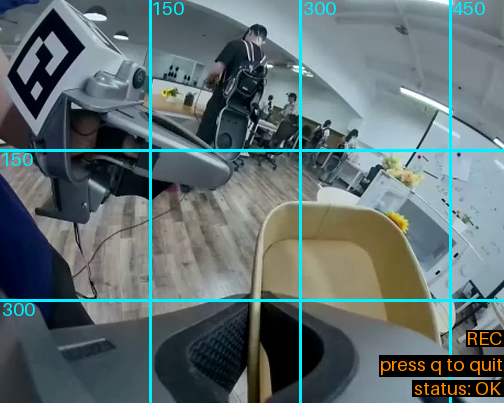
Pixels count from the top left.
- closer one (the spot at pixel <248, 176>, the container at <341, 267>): the container at <341, 267>
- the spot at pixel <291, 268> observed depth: 0.13 metres
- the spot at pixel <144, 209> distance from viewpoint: 1.27 metres
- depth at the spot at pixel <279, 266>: 0.13 metres
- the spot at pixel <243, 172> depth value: 2.61 metres
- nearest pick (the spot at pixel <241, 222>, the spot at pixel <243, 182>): the spot at pixel <241, 222>
